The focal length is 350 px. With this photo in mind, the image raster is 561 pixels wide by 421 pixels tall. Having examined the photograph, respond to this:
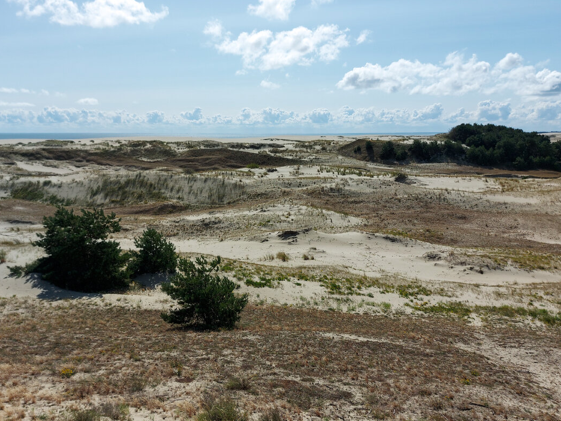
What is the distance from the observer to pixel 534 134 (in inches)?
2979

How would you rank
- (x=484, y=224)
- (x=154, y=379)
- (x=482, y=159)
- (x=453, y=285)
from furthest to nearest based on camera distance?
(x=482, y=159) → (x=484, y=224) → (x=453, y=285) → (x=154, y=379)

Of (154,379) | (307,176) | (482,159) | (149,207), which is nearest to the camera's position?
(154,379)

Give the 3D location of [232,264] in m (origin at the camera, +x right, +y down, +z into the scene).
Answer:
(-2.53, 2.85, 18.40)

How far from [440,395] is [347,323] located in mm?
5283

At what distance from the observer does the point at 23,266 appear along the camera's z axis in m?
14.8

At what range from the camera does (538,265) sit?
20.7 meters

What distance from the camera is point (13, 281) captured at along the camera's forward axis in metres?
13.6

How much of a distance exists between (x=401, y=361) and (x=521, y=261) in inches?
659

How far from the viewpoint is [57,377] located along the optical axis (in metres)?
6.71

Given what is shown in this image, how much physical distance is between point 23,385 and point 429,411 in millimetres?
7484

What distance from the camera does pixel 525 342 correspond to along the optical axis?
36.3 ft

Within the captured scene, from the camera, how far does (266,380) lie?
7.02m

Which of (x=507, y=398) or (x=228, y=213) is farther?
(x=228, y=213)

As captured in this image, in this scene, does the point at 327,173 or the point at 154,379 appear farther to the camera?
the point at 327,173

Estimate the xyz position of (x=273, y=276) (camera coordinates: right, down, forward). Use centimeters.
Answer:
(-34, 325, 1708)

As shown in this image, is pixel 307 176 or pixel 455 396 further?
pixel 307 176

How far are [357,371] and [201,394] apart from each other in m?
3.60

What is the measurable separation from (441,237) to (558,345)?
627 inches

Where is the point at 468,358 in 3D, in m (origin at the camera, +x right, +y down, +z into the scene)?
(5.11, 4.03, 9.52)

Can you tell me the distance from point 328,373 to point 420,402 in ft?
6.27

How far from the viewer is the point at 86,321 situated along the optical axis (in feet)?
35.4

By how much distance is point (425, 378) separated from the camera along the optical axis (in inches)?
307
